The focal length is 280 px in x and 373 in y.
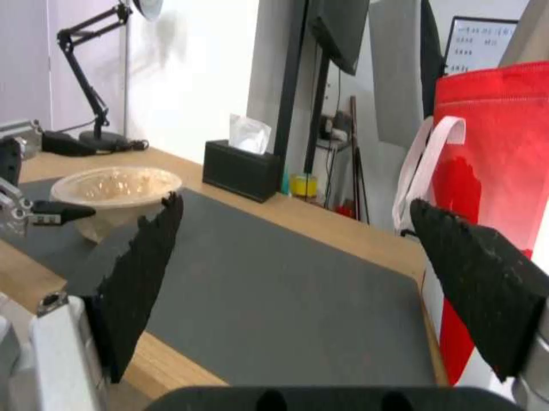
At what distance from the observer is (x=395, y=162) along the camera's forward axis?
9.545 ft

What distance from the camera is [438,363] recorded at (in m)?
0.386

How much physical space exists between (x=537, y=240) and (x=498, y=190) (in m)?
0.047

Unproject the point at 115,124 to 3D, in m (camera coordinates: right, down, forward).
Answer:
(-0.670, -0.256, 1.170)

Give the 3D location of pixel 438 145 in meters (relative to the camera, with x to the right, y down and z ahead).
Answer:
(0.187, -0.051, 0.314)

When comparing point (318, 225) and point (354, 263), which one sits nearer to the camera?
point (354, 263)

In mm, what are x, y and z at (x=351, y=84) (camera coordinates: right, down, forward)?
(835, -972, 2970)

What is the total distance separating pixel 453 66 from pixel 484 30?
0.278 metres

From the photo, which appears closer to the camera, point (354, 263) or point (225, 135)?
point (354, 263)

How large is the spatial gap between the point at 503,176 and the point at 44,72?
66.16 inches

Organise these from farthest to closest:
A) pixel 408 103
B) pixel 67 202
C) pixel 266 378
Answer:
pixel 408 103 → pixel 67 202 → pixel 266 378

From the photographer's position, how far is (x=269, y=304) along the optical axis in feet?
1.396

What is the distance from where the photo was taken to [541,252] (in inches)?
9.92

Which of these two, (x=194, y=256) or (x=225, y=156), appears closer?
(x=194, y=256)

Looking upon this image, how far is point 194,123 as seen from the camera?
1.034m

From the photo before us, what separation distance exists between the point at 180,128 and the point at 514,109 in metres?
1.004

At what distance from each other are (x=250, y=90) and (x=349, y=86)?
2.327 m

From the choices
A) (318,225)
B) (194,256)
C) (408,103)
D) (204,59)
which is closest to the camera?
(194,256)

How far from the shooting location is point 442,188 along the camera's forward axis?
0.345 meters

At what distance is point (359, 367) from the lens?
0.358 meters

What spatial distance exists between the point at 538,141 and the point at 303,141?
135.2 cm

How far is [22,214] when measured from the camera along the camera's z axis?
0.333m

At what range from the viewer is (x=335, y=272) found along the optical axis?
21.31 inches
